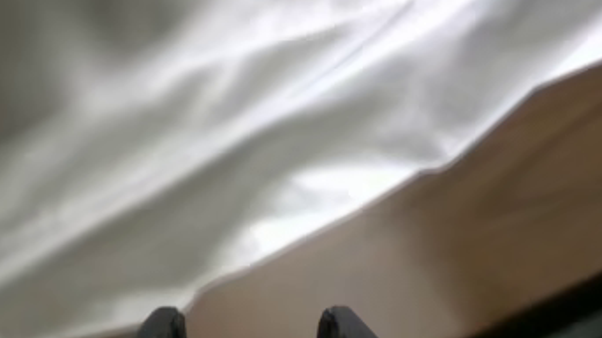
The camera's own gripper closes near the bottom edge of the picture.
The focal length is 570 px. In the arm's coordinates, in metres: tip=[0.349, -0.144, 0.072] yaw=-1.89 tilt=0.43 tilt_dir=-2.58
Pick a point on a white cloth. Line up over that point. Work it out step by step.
White cloth: at (83, 53)
Spot straight below the gripper: (151, 68)
Error right in the picture ≈ -0.015 m
Error up in the picture ≈ 0.009 m
Picture right, in the arm's axes = (cos(yaw), sin(yaw)) = (cos(-1.89), sin(-1.89)) = (-0.314, -0.949)
Picture up, in the arm's axes = (-sin(yaw), cos(yaw)) = (0.949, -0.314)
Move = error right * picture right + error up * picture up = -0.015 * (-0.314, -0.949) + 0.009 * (0.949, -0.314) = (0.013, 0.011) m
New position = tip + move = (0.349, -0.144) + (0.013, 0.011) = (0.362, -0.133) m
Length of the move = sqrt(0.013^2 + 0.011^2) = 0.017 m
Lined up before the move (within 0.02 m)? 0.017 < 0.02, so yes
